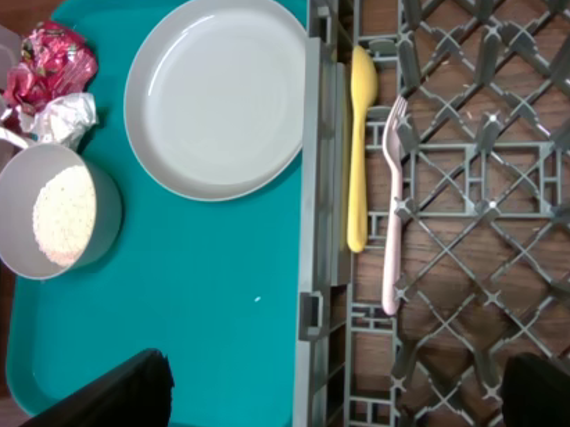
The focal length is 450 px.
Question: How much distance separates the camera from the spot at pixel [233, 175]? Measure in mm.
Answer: About 403 millimetres

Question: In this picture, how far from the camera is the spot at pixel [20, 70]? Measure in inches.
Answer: About 17.6 inches

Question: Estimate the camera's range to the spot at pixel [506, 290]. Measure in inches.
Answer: About 12.4 inches

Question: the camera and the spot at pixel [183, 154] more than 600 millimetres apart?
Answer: No

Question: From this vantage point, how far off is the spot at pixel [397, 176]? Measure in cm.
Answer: About 32.1 centimetres

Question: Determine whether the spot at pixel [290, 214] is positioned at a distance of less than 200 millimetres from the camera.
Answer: No

